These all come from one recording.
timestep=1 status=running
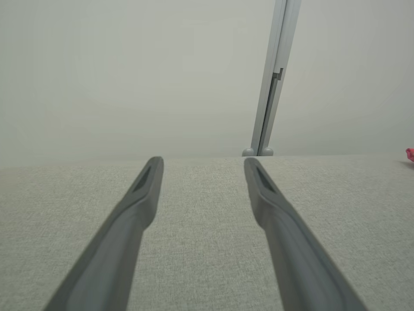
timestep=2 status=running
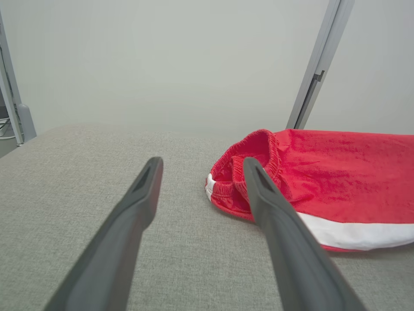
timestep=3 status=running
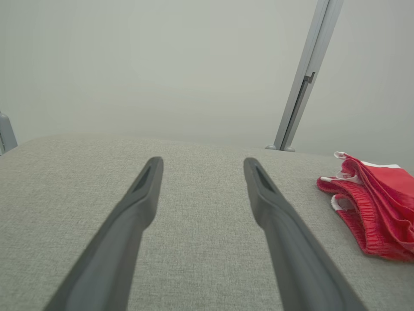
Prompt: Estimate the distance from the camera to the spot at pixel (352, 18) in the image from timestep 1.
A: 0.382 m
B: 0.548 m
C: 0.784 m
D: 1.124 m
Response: B: 0.548 m

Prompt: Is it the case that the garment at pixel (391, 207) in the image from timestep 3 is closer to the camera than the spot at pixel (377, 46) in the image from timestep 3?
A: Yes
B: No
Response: A: Yes

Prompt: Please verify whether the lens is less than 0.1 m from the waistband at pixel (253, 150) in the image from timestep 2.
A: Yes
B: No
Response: B: No

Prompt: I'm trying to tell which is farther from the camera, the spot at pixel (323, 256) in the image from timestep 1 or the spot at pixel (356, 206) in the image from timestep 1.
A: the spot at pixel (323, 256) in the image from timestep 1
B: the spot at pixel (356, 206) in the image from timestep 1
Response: B: the spot at pixel (356, 206) in the image from timestep 1

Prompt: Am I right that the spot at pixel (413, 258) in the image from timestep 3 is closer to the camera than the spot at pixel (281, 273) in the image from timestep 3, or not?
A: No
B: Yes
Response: A: No

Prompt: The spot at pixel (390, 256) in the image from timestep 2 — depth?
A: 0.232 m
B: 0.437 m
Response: A: 0.232 m

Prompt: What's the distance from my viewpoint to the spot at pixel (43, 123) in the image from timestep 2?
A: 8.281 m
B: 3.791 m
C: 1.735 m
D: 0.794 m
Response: D: 0.794 m

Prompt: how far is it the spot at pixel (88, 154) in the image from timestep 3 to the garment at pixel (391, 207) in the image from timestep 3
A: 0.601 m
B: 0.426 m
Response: B: 0.426 m

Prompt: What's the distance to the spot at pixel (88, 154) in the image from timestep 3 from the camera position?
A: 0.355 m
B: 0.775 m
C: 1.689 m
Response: A: 0.355 m

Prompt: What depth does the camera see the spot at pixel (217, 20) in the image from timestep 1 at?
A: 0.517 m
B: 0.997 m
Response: A: 0.517 m

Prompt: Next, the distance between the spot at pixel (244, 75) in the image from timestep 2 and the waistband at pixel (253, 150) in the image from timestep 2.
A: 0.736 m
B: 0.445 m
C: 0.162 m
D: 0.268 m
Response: B: 0.445 m

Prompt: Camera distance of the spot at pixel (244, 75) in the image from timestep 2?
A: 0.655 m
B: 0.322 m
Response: A: 0.655 m

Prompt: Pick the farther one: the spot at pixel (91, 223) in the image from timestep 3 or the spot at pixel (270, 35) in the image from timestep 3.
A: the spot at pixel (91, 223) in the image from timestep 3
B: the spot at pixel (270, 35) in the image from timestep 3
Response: B: the spot at pixel (270, 35) in the image from timestep 3

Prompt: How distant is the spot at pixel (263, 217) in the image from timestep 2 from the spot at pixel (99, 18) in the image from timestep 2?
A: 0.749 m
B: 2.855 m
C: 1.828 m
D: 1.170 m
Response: A: 0.749 m

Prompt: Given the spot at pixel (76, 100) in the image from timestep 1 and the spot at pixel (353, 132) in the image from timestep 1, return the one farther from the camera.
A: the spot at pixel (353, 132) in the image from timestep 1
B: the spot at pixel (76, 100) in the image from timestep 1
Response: A: the spot at pixel (353, 132) in the image from timestep 1

